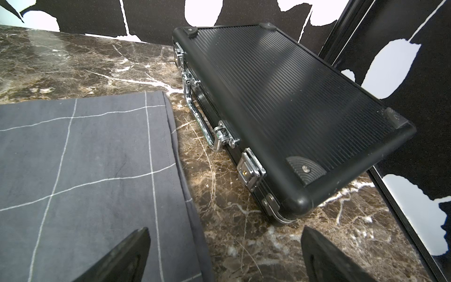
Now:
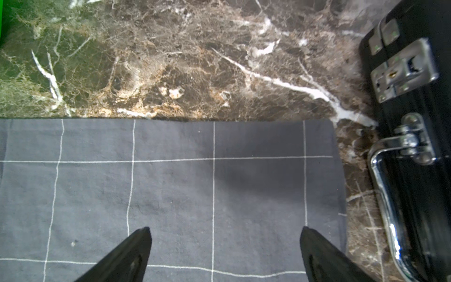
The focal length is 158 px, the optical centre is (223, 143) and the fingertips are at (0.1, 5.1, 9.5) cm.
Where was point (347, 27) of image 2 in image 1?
[172, 61]
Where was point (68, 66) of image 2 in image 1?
out of view
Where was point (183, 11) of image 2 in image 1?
[65, 55]
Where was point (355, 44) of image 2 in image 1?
[176, 66]
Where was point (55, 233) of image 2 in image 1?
out of view
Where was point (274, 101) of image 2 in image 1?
[128, 88]
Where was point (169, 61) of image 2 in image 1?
[45, 76]
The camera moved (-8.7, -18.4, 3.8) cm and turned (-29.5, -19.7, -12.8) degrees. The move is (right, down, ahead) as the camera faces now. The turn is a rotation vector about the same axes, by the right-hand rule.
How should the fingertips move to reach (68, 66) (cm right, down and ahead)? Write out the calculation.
Same point in image 1: out of view, so can't triangulate
Depth: about 20.0 cm
Right of the camera: about -19.6 cm
Down from the camera: about -9.2 cm
Offset = (right, down, depth) - fingertips = (-19.6, -9.2, 20.0) - (0.1, 5.1, 9.5) = (-19.7, -14.3, 10.5) cm
Between the fingers? no
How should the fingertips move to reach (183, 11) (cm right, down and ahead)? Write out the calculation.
Same point in image 1: (65, 55)
Lens distortion: small
Without the rotation = (65, 55) rotated by (29.5, 19.7, 12.8) degrees = (128, -98)
Shift in y = -98 - 11 = -109 px
Pixels from centre = -98 - 143 = -241 px
Depth = (focal length * move down - pixels from centre * move ahead) / shift = (158 * (-18.4) - (-241) * 3.8) / (-109) = (-2907.2 - (-915.8)) / (-109) = -1991.4 / (-109) = 18.3 cm
Right of the camera: about -4.6 cm
Down from the camera: about -14.3 cm
Offset = (right, down, depth) - fingertips = (-4.6, -14.3, 18.3) - (0.1, 5.1, 9.5) = (-4.7, -19.4, 8.8) cm
Between the fingers? no
